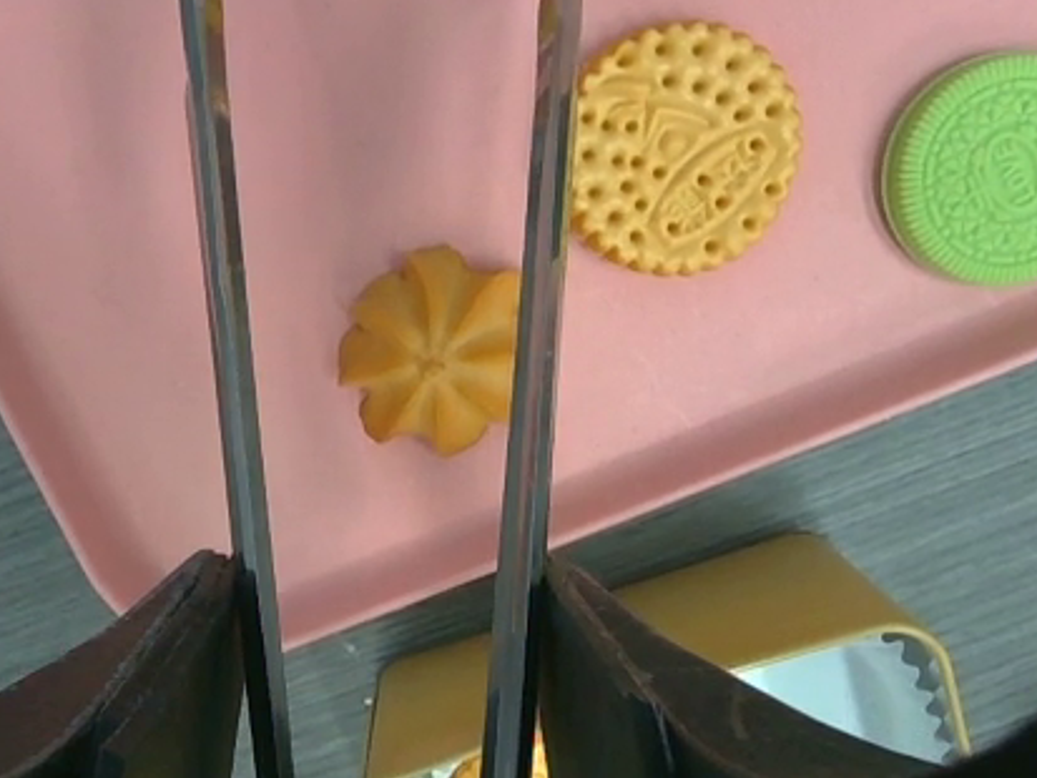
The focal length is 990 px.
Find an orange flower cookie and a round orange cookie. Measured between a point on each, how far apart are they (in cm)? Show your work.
Orange flower cookie: at (425, 352), depth ≈ 19.8 cm
Round orange cookie: at (689, 126), depth ≈ 18.7 cm
Offset across the image ≈ 6.5 cm
Depth offset = 19.8 - 18.7 = 1.1 cm
Distance = √(offset across the image² + depth offset²) = √(6.5² + 1.1²) = 6.6 cm
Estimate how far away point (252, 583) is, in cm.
14.5
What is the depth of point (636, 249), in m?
0.194
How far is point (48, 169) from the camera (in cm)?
20.4
